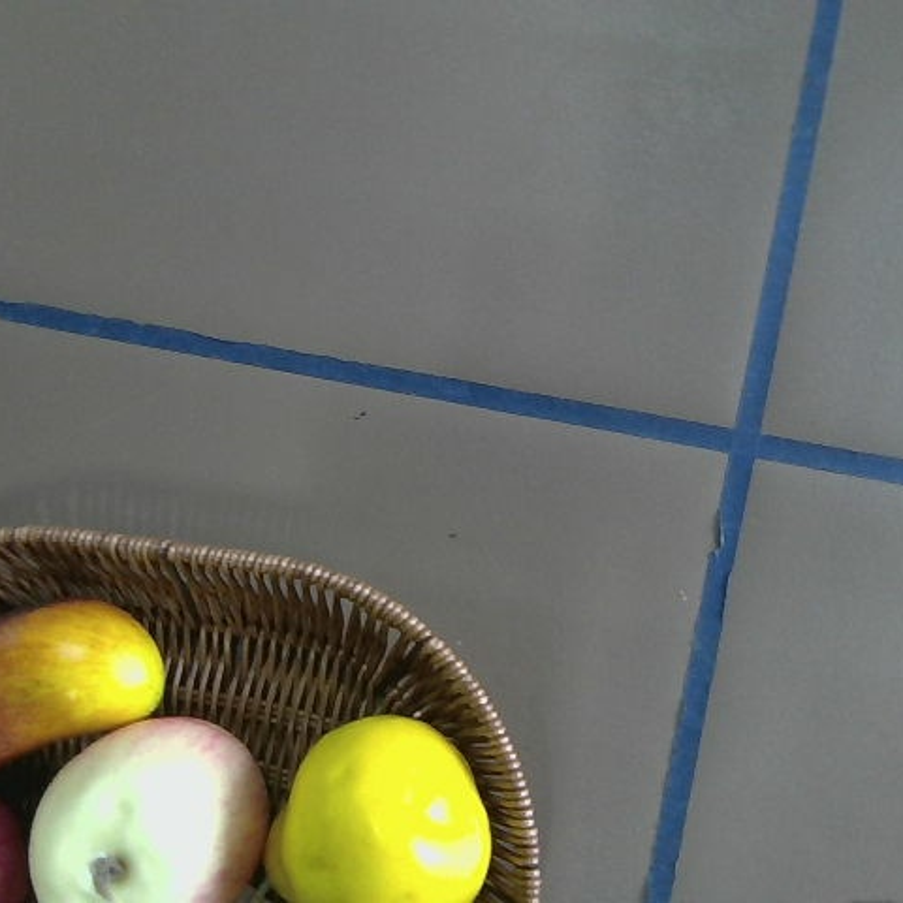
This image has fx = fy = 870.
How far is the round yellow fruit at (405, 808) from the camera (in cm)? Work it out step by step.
Real size ≈ 6.9 cm
Edges: (285, 808), (484, 808)
Apparent size = 484 - 285 = 199 px
Distance from the camera = focal length × real size / apparent size = 870 × 6.9 / 199 = 30.2 cm
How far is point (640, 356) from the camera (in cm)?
36.1
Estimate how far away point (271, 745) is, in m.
0.360
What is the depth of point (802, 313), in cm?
35.5
